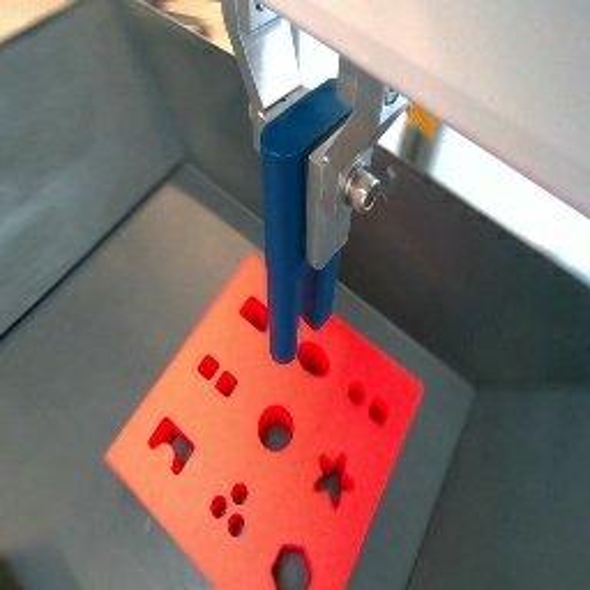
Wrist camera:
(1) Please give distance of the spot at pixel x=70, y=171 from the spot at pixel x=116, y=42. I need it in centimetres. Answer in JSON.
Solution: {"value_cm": 16.0}
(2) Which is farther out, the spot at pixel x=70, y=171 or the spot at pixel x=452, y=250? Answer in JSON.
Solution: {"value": "spot at pixel x=70, y=171"}
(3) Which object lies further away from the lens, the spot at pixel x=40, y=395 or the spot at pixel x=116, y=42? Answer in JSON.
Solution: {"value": "spot at pixel x=116, y=42"}
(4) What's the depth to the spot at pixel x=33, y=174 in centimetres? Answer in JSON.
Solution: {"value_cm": 46.3}
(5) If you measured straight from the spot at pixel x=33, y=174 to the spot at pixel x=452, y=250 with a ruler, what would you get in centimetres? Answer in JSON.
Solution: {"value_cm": 51.9}
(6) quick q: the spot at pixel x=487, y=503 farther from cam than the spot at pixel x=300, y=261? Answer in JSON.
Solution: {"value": true}
